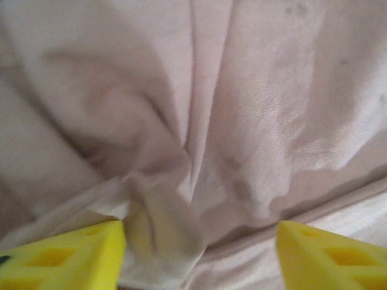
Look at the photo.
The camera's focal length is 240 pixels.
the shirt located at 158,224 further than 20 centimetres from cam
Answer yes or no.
no
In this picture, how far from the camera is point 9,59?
11.6 centimetres
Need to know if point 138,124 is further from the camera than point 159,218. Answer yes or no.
yes
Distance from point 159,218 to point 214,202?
4.6 centimetres
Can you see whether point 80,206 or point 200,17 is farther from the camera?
point 200,17
